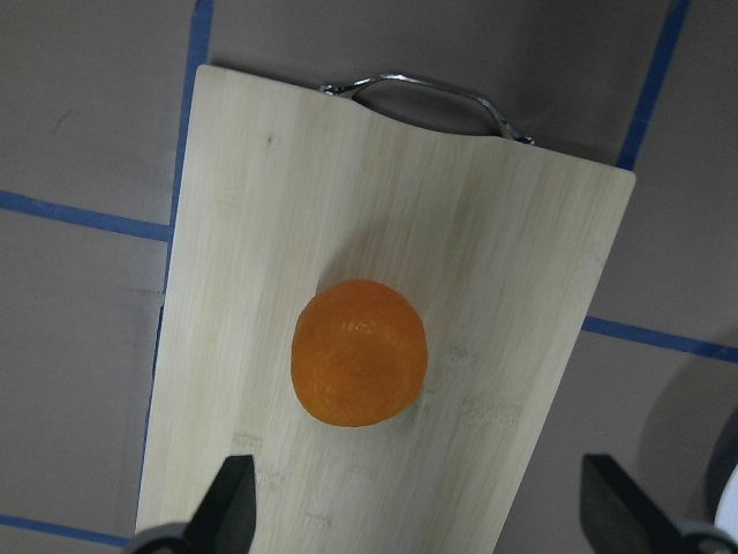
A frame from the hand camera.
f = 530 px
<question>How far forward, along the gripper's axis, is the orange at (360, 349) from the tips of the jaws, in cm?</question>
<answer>9.1 cm.</answer>
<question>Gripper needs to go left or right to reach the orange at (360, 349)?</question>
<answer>Left.</answer>
